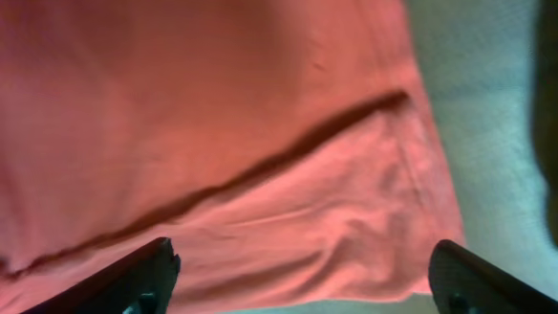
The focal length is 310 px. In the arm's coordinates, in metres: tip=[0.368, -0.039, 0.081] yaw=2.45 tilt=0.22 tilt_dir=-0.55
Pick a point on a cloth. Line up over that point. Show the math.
Cloth: at (217, 125)
Going straight down, the gripper lands at: (338, 134)
Error right in the image ≈ -0.073 m
Error up in the image ≈ -0.002 m
Image right, in the arm's axes = (cos(yaw), sin(yaw)) = (cos(2.45), sin(2.45)) = (-0.770, 0.638)
Image up, in the arm's axes = (-sin(yaw), cos(yaw)) = (-0.638, -0.770)
Move = error right · image right + error up · image up = -0.073 · (-0.770, 0.638) + (-0.002) · (-0.638, -0.770) = (0.057, -0.045) m
Target = tip + move = (0.368, -0.039) + (0.057, -0.045) = (0.425, -0.084) m
Distance to move = √(0.057² + (-0.045)²) = 0.073 m
Lined up to begin with (within 0.02 m)? 0.073 ≥ 0.02, so no
